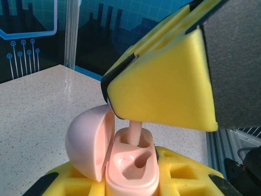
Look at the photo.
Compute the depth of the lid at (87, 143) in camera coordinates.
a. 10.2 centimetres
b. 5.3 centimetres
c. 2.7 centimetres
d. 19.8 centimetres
b. 5.3 centimetres
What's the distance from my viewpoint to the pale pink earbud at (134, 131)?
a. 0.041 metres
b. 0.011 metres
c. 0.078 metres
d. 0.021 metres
c. 0.078 metres
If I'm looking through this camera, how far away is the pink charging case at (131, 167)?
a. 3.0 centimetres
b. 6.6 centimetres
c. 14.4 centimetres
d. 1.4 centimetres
b. 6.6 centimetres
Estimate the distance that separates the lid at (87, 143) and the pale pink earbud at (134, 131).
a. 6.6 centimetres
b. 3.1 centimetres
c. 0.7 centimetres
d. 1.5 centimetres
b. 3.1 centimetres
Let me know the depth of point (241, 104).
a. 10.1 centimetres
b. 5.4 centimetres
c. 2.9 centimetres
b. 5.4 centimetres
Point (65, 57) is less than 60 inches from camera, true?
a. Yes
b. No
a. Yes
